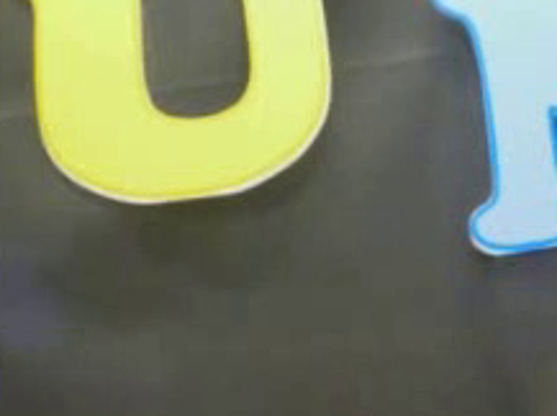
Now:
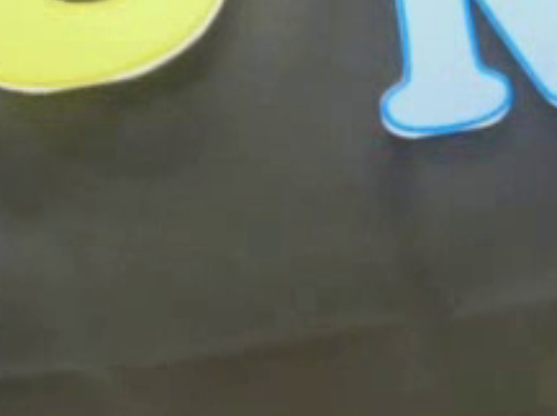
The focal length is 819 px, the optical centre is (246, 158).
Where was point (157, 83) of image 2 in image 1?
[258, 198]
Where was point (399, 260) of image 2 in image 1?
[481, 366]
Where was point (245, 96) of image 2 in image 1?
[338, 209]
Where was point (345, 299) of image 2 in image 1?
[429, 402]
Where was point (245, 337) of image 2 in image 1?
out of view
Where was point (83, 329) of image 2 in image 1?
out of view
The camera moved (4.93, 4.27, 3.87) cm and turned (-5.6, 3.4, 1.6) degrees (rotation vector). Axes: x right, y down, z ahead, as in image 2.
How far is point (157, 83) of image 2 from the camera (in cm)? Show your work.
Same point in image 1: (258, 198)
Lens distortion: too large to triangulate
Depth by eye: about 78.7 cm
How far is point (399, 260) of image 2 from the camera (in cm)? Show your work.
Same point in image 1: (481, 366)
Lens distortion: too large to triangulate
Depth by eye: about 77.0 cm
